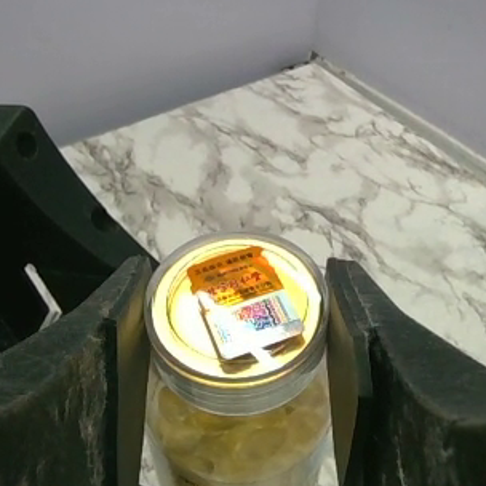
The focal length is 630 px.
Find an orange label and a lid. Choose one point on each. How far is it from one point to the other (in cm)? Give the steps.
Orange label: pixel (239, 277), depth ≈ 13.8 cm
Lid: pixel (224, 374), depth ≈ 12.2 cm
Difference across the image ≈ 1.7 cm
Depth difference = 13.8 − 12.2 = 1.6 cm
Total distance = √(difference across the image² + depth difference²) = √(1.7² + 1.6²) = 2.3 cm
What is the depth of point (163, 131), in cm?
73.9
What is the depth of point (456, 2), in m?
0.734
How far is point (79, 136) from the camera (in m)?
0.757
